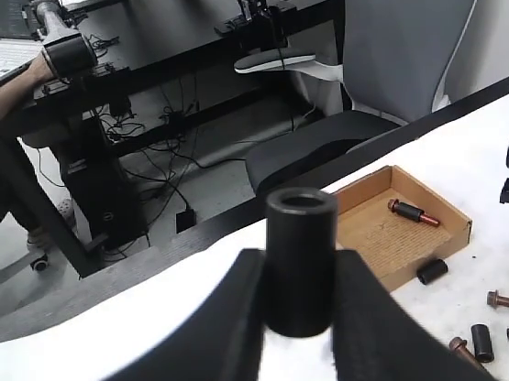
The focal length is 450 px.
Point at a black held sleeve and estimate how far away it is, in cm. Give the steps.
Location: (300, 224)
Edge pixels: (296, 337), (301, 187)
Size in the image = √((301 - 296)² + (337 - 187)²) = 150 px
Physical size ≈ 3.8 cm
Distance = focal length · physical size / size in the image = 450 · 3.8 / 150 = 11.4 cm
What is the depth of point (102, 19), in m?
1.701
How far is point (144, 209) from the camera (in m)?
1.879
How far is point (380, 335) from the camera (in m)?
0.077
